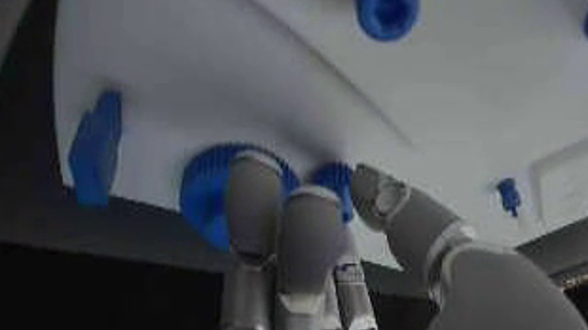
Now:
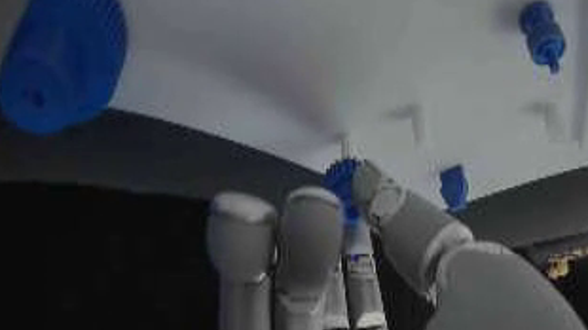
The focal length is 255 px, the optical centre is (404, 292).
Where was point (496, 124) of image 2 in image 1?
[486, 221]
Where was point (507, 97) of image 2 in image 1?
[492, 209]
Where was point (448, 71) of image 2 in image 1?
[459, 204]
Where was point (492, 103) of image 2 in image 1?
[483, 213]
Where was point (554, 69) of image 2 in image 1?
[514, 208]
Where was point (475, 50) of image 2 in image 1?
[473, 194]
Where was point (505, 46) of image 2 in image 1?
[489, 190]
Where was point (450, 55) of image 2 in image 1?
[460, 199]
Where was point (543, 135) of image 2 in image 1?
[517, 220]
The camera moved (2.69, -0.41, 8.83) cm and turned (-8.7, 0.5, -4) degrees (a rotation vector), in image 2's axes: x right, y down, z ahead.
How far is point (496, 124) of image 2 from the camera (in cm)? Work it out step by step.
Same point in image 1: (486, 221)
Lens distortion: too large to triangulate
Depth ≈ 13.0 cm
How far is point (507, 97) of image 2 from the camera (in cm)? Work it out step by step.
Same point in image 1: (492, 209)
Lens distortion: too large to triangulate
Depth ≈ 10.8 cm
